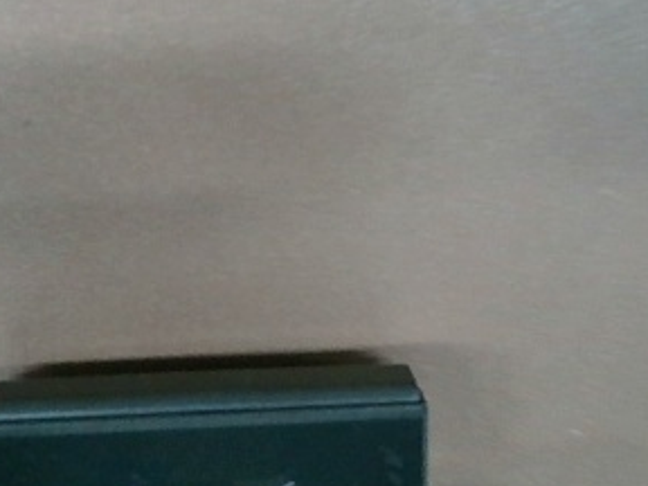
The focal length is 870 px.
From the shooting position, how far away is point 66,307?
144mm

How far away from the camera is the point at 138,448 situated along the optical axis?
12.7 centimetres

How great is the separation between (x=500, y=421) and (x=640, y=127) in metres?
0.06

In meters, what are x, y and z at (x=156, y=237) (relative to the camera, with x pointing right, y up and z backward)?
(-0.028, 0.001, -0.143)

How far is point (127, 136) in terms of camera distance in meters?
0.14

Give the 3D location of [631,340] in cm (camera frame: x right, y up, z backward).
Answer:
(5.3, -1.7, -15.5)

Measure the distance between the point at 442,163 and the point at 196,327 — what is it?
49mm

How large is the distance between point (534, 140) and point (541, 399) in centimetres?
4.6

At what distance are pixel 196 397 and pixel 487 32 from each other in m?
0.07

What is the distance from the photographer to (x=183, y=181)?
0.463 ft

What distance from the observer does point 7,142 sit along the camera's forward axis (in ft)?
0.45

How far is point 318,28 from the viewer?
0.14 m

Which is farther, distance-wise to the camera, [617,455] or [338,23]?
[617,455]

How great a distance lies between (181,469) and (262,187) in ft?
0.15

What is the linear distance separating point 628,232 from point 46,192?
9.7 cm

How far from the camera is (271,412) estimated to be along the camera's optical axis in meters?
0.13

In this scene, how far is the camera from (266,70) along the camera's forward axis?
5.44 inches

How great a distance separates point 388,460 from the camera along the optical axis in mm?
131

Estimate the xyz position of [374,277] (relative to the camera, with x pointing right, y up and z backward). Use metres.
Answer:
(0.008, -0.006, -0.148)

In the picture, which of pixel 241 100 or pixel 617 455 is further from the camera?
pixel 617 455
